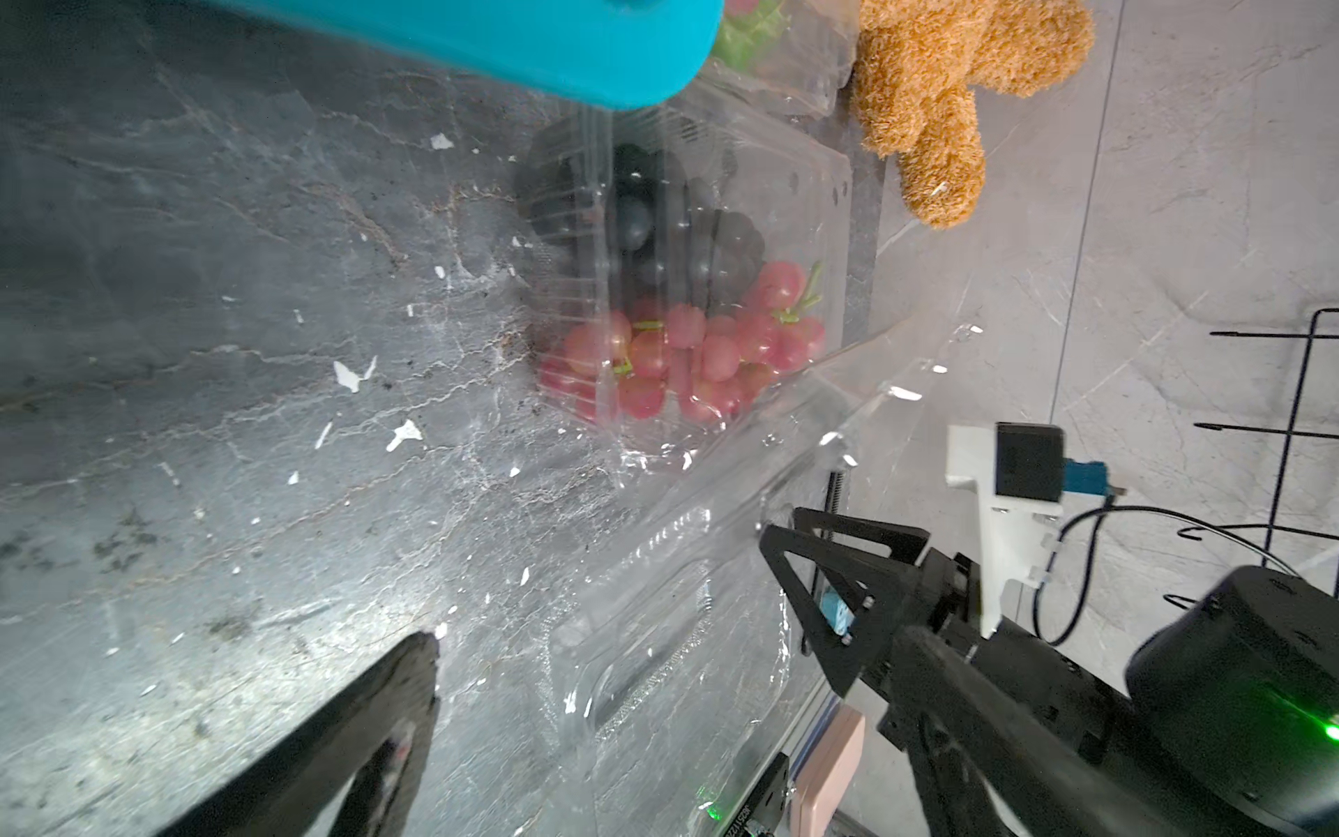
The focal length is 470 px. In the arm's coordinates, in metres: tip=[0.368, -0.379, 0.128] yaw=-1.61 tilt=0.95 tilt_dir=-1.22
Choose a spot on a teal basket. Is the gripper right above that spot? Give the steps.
Teal basket: at (611, 54)
Spot straight below the gripper: (418, 528)
Gap right in the picture ~ -0.014 m, ignoring height (the point only appears right of the landing spot because of the viewpoint)
Gap up in the picture ~ 0.102 m
Picture right, in the arm's axes = (cos(yaw), sin(yaw)) = (cos(-1.61), sin(-1.61)) = (-0.039, -0.999)
Picture up, in the arm's axes = (-sin(yaw), cos(yaw)) = (0.999, -0.039)
Move = gap right * picture right + gap up * picture up = -0.014 * (-0.039, -0.999) + 0.102 * (0.999, -0.039) = (0.102, 0.010) m
Goal = tip + move = (0.368, -0.379) + (0.102, 0.010) = (0.470, -0.369) m
Length of the move = sqrt(0.102**2 + 0.010**2) = 0.102 m
Lined up (within 0.02 m)? 0.102 >= 0.02, so no
